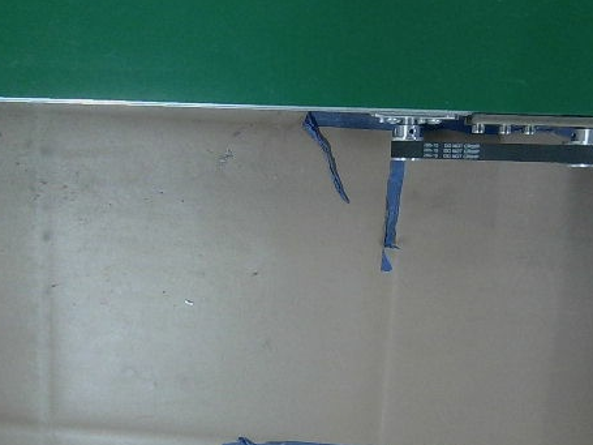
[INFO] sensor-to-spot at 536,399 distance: 42.4 cm
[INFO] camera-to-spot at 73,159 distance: 43.5 cm
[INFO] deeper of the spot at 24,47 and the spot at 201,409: The spot at 201,409
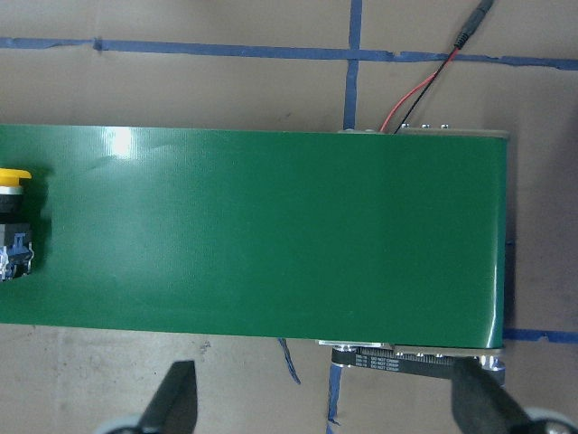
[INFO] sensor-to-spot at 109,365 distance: 38.2 cm
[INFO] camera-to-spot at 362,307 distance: 30.4 cm
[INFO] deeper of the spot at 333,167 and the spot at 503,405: The spot at 333,167
